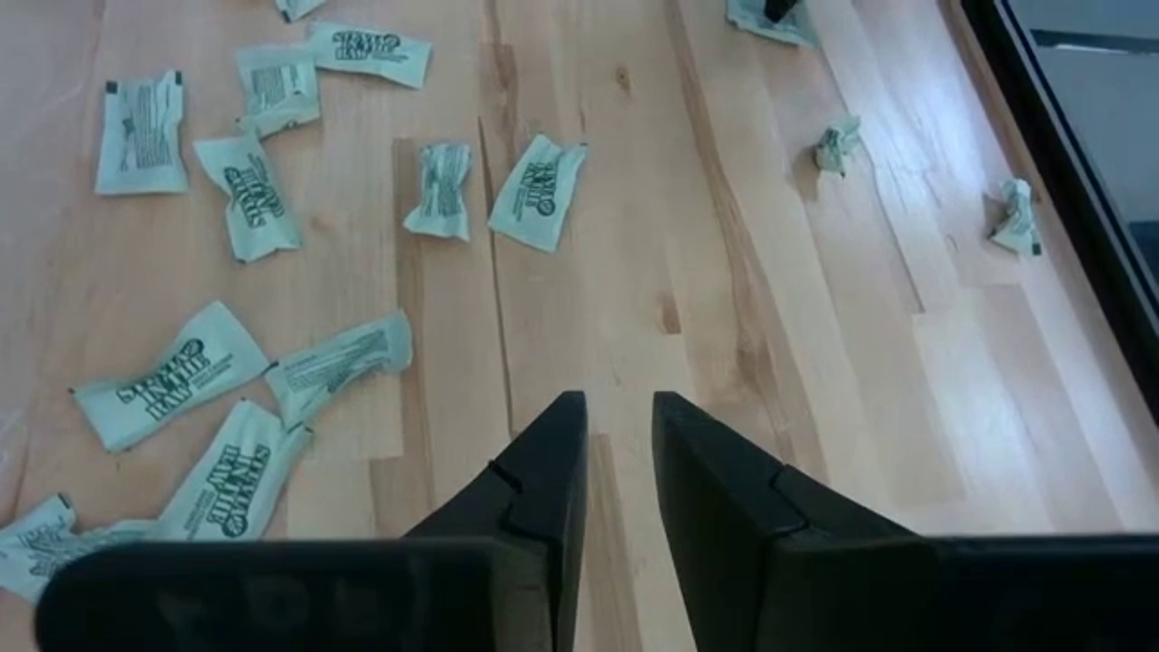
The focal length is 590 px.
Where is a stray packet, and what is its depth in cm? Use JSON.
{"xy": [214, 359], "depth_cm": 23.4}
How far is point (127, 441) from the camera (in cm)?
21.8
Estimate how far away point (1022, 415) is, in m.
0.308
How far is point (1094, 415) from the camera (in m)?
0.318
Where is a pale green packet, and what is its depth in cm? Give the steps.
Pixel: (533, 201)
Endpoints: (507, 180), (571, 200)
Apparent span = sqrt((571 - 507)^2 + (200 - 180)^2) = 67 px
Real span: about 3.3 cm
Depth = focal length * real span / apparent span = 590 * 3.3 / 67 = 29.1 cm
